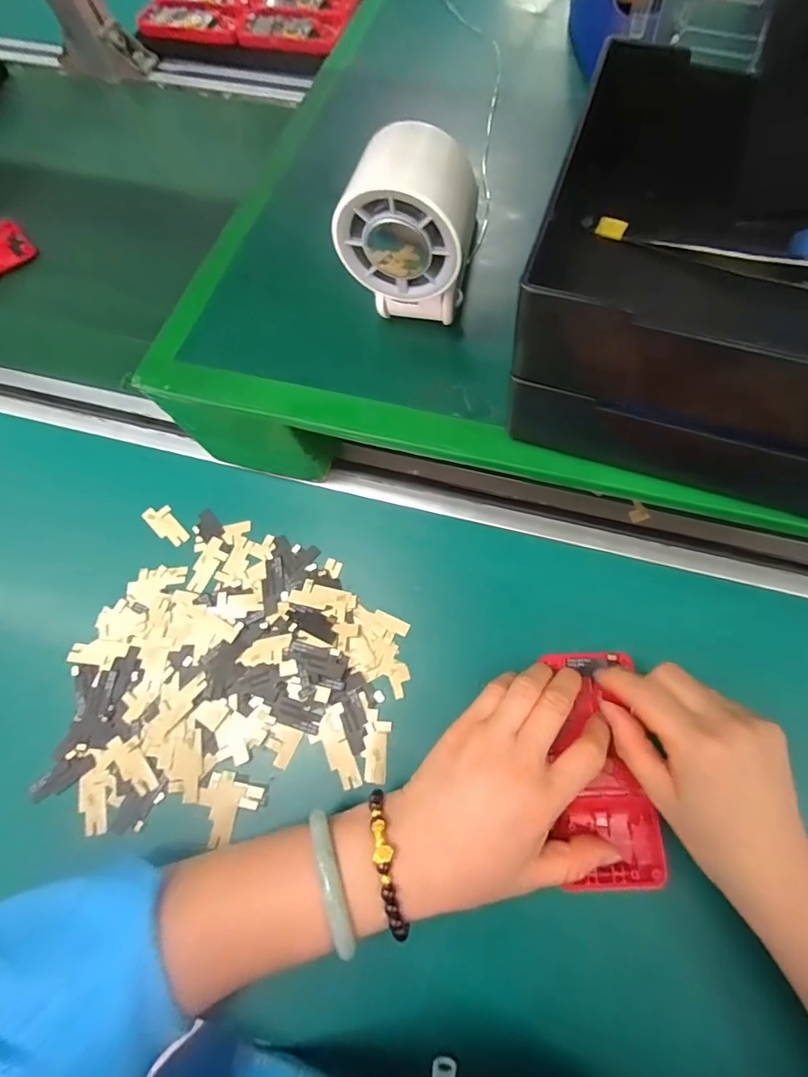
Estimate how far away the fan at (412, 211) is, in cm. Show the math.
Opposite edges: (403, 121), (403, 318)
Real size ≈ 10.6 cm
Apparent size = 318 − 121 = 197 px
Focal length ≈ 500 px
Distance = focal length × real size ÷ apparent size = 500 × 10.6 ÷ 197 = 26.9 cm
